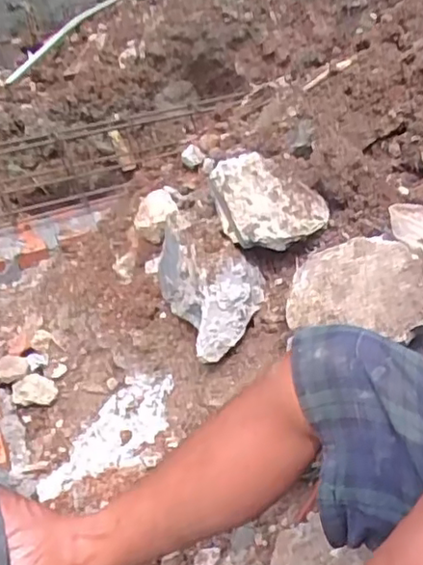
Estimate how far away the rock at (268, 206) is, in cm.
99.6
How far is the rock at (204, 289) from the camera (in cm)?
101.2
